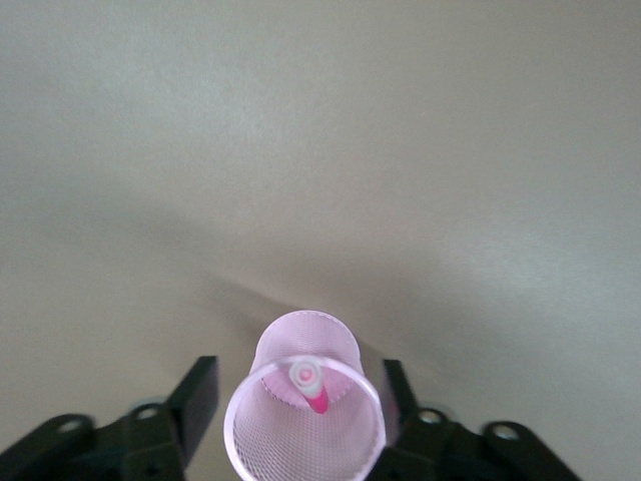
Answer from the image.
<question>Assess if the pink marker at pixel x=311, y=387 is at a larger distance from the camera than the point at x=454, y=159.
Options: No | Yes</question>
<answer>No</answer>
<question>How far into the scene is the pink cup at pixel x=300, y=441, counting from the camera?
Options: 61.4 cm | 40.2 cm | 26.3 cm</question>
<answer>26.3 cm</answer>
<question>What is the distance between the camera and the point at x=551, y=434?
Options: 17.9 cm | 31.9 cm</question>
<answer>31.9 cm</answer>
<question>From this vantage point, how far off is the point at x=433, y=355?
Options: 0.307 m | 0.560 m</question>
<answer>0.307 m</answer>
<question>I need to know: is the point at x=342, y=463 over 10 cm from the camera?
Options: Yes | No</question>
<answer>Yes</answer>
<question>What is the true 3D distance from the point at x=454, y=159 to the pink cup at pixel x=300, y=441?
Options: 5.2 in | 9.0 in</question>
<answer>9.0 in</answer>
